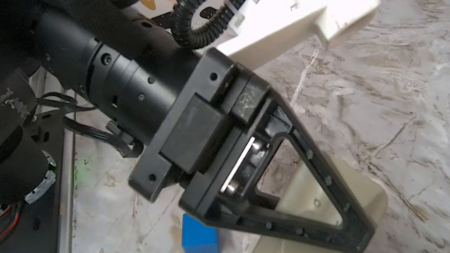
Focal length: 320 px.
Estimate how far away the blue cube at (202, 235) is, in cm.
27.6
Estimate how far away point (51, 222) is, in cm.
31.0
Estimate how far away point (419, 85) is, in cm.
45.1
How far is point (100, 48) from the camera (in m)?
0.161
